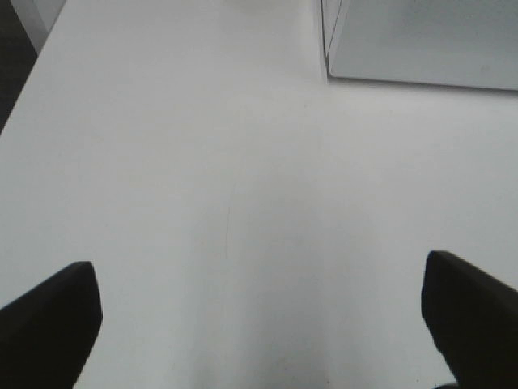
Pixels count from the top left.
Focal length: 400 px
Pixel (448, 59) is 0.052 metres above the table.
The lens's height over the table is 0.356 metres.
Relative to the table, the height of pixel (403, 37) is 0.078 metres.
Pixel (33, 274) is 0.000 metres above the table.
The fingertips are 0.237 metres off the table.
